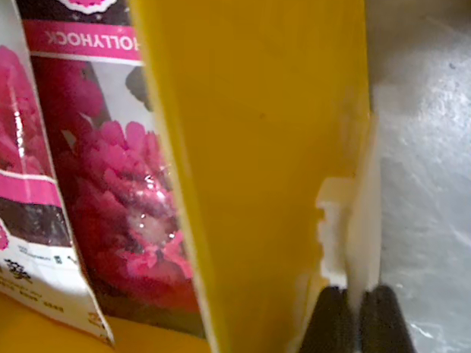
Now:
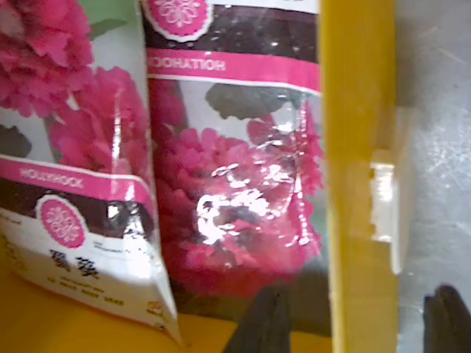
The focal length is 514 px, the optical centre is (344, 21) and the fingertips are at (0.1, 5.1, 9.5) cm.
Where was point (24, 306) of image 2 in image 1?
out of view
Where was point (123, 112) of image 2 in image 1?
[21, 102]
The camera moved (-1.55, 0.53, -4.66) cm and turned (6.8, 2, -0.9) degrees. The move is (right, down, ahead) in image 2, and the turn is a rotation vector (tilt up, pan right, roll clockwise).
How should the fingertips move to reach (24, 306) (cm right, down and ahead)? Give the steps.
Same point in image 1: out of view, so can't triangulate
Depth ~ 22.7 cm
Right of the camera ~ -14.2 cm
Down from the camera ~ 11.8 cm
From the fingertips = (right, down, depth) - fingertips = (-14.2, 11.8, 22.7) - (0.1, 5.1, 9.5) = (-14.3, 6.7, 13.2) cm
Is that point where the fingertips would close? no
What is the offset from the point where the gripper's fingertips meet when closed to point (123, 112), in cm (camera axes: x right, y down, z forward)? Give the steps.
Same point in image 1: (21, 102)
Lens distortion: small
Corrected for the turn = (21, 102) rotated by (-6.8, -2, 0.9) degrees = (-15, 163)
Shift in x = -15 - 123 = -138 px
Pixels from centre = -15 - 344 = -359 px
Depth = (focal length * move right - pixels from centre * move ahead) / shift = (514 * (-1.55) - (-359) * (-4.66)) / (-138) = (-796.7 - 1672.94) / (-138) = -2469.64 / (-138) = 17.9 cm
Right of the camera ~ -7.7 cm
Down from the camera ~ 3.0 cm
From the fingertips = (right, down, depth) - fingertips = (-7.7, 3.0, 17.9) - (0.1, 5.1, 9.5) = (-7.8, -2.1, 8.4) cm
Is that point where the fingertips would close? no
